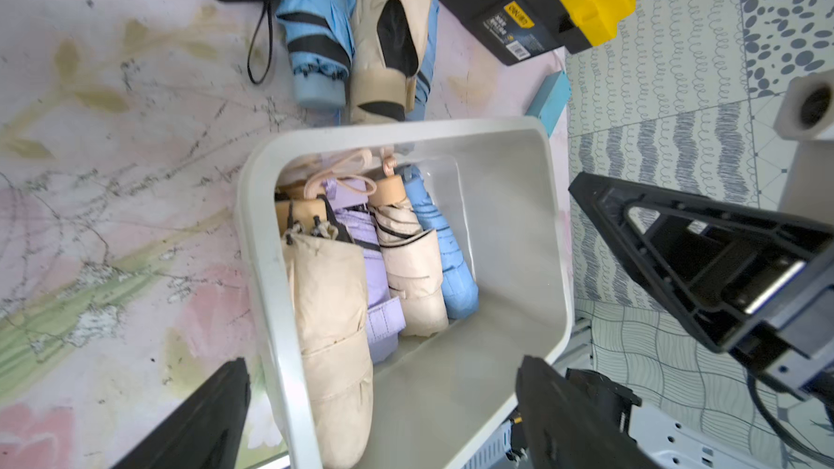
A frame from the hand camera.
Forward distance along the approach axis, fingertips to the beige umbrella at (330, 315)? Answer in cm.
7.6

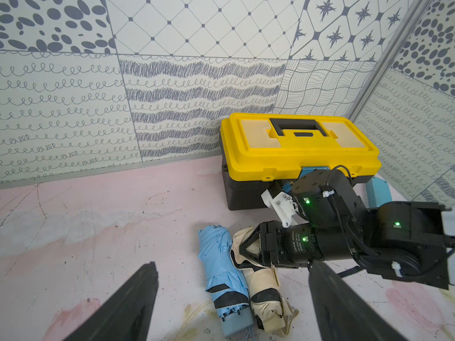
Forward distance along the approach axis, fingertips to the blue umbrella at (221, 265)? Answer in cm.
17.0

